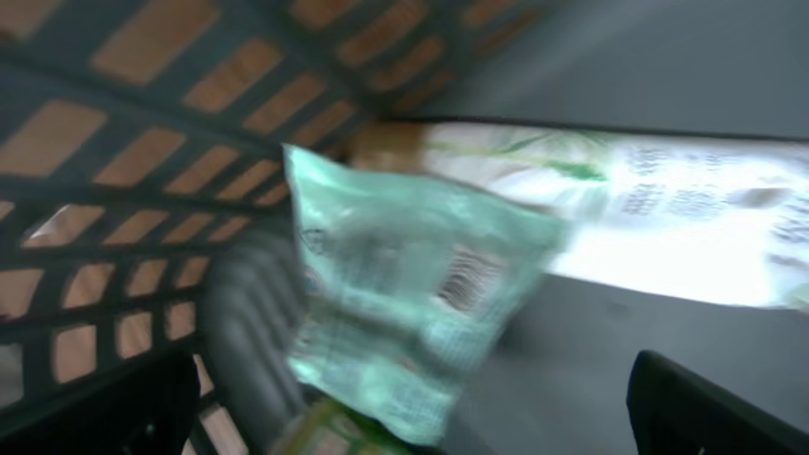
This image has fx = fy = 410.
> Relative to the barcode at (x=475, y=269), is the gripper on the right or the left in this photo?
left
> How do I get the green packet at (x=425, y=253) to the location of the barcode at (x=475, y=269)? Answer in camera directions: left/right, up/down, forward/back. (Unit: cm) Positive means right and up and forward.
[1.7, -0.6, -0.1]
